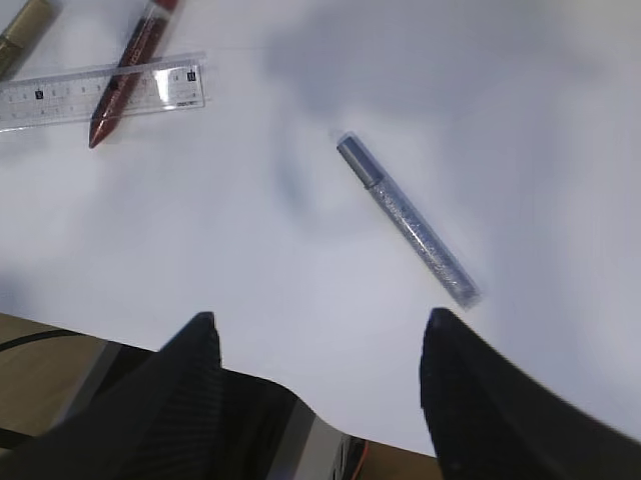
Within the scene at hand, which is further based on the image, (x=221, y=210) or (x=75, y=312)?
(x=75, y=312)

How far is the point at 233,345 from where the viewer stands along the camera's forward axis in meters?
0.339

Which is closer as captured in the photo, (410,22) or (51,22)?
(410,22)

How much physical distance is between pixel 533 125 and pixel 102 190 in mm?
275

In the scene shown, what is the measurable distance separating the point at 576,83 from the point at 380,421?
0.804 ft

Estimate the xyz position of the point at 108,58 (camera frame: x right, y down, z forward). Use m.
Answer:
(-0.135, -0.103, 0.314)

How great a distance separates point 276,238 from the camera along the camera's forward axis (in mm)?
321

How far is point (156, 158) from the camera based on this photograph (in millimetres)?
322

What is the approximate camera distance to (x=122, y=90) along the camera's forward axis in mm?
307

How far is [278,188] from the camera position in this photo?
315mm

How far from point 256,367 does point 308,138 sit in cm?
16.0

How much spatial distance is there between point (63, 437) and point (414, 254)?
261mm

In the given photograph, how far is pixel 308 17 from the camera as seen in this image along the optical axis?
294mm

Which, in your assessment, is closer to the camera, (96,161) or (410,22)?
(410,22)

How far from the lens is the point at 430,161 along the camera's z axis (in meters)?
0.300

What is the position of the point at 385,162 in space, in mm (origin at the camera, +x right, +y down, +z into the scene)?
(39, -37, 304)

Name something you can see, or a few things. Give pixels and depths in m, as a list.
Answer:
- silver glue pen [410,222]: 0.298 m

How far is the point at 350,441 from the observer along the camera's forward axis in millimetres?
1018
